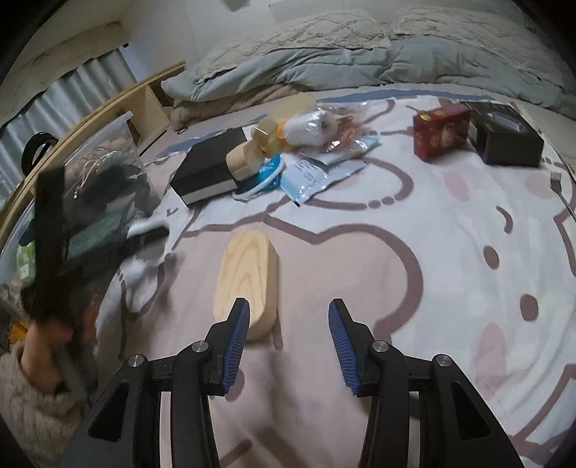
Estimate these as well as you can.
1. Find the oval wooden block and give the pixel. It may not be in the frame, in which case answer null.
x=248, y=279
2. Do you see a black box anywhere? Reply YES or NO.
YES
